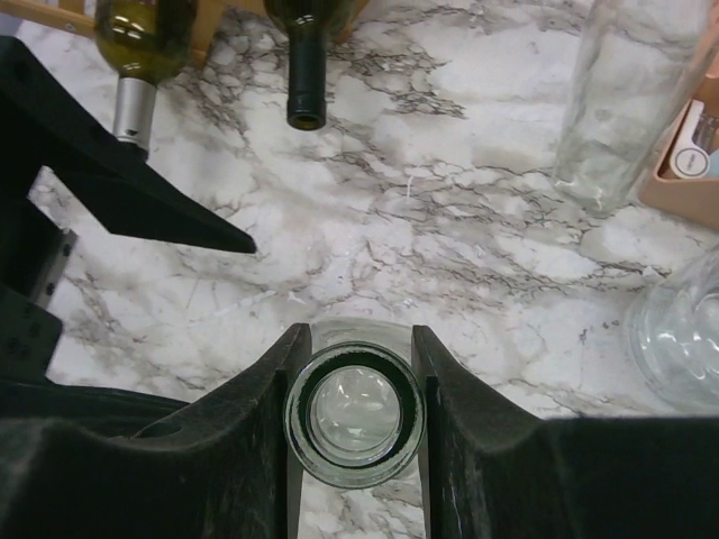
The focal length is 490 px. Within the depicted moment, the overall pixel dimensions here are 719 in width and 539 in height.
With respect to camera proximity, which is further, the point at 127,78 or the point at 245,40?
the point at 245,40

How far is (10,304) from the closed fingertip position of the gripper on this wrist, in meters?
0.145

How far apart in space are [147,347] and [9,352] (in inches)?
10.37

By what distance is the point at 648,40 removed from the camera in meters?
0.195

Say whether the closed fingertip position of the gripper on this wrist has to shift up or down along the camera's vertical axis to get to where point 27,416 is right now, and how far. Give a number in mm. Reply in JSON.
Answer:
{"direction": "down", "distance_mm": 28}

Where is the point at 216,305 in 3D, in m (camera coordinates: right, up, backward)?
(-0.126, -0.032, -0.438)

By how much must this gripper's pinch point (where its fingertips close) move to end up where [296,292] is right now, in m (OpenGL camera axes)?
(-0.055, 0.000, -0.270)

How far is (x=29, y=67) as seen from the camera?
175 mm

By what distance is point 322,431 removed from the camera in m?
0.113

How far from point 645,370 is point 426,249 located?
178mm

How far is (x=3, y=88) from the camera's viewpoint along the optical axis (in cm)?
16.6

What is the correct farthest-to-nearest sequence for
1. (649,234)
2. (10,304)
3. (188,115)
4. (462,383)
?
(188,115) > (649,234) > (10,304) > (462,383)

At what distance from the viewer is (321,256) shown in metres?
0.419

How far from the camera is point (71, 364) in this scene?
470 millimetres

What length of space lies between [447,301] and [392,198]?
0.328 ft

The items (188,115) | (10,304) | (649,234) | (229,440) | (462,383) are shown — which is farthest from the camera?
(188,115)

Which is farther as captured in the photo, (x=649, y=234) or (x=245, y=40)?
(x=245, y=40)

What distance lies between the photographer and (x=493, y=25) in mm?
420

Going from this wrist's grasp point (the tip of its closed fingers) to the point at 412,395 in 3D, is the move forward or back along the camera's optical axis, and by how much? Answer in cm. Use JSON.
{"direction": "back", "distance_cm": 3.4}

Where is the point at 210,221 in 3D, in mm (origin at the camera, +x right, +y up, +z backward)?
(-67, 21, -224)

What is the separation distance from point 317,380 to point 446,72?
37.5cm

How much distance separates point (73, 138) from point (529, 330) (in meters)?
0.304

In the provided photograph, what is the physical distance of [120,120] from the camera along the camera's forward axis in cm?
39.2

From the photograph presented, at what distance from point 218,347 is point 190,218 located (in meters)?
0.232

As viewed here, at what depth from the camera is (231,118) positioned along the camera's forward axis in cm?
47.9

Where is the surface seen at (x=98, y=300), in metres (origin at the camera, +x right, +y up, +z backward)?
(-0.250, -0.030, -0.477)

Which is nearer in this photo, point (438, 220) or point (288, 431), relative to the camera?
point (288, 431)
